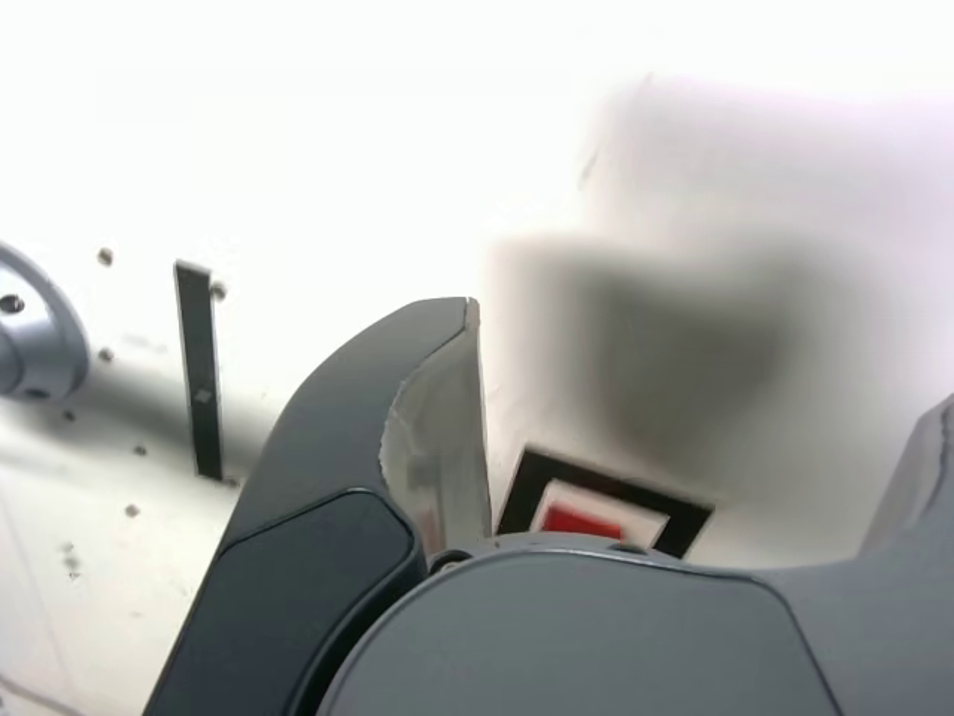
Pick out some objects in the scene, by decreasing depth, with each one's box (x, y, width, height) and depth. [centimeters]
- red block: [541, 503, 82, 37], 30.8 cm
- black strip: [174, 261, 50, 219], 30.2 cm
- black strip: [498, 450, 215, 108], 29.6 cm

